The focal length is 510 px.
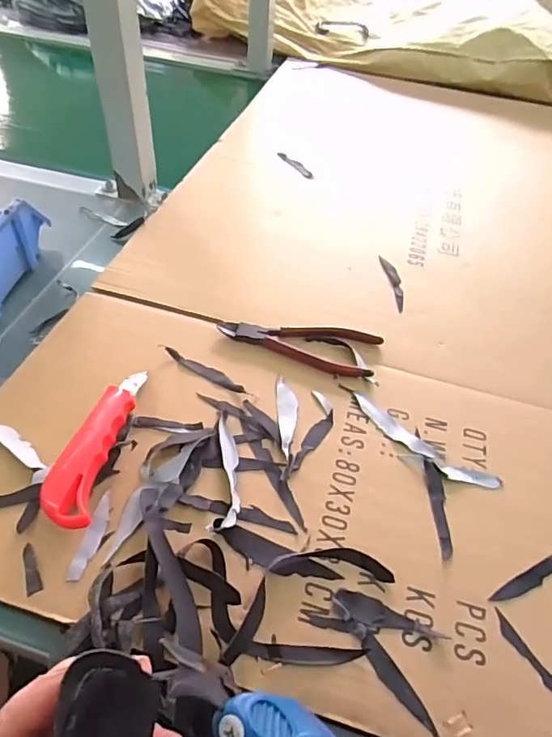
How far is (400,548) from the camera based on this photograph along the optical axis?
371 mm

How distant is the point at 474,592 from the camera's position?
356 mm

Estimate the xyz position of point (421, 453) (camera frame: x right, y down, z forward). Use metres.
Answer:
(0.122, 0.071, 0.425)

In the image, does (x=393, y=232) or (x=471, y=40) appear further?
(x=471, y=40)

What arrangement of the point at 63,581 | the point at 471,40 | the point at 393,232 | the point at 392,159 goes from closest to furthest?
1. the point at 63,581
2. the point at 393,232
3. the point at 392,159
4. the point at 471,40

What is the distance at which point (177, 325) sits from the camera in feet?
1.650

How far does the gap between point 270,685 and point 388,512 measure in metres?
0.148

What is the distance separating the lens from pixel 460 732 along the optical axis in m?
0.301

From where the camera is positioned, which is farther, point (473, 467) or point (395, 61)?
point (395, 61)

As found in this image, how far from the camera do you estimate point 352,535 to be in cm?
37.5

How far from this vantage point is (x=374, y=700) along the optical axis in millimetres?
307

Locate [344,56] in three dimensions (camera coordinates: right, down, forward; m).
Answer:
(0.145, -0.662, 1.072)

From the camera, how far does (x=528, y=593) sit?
0.358 meters

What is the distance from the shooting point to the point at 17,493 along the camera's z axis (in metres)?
0.372

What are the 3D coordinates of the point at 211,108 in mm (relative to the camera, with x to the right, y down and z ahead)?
(-164, -665, 1292)

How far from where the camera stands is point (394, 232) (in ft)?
2.160

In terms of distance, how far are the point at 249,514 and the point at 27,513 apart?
16.1cm

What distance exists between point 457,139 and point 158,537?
0.856 m

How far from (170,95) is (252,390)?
1113 millimetres

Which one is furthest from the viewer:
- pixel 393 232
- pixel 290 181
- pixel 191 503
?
pixel 290 181

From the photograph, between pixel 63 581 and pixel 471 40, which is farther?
pixel 471 40

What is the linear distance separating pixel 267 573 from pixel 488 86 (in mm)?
1031

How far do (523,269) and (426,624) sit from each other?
443 mm
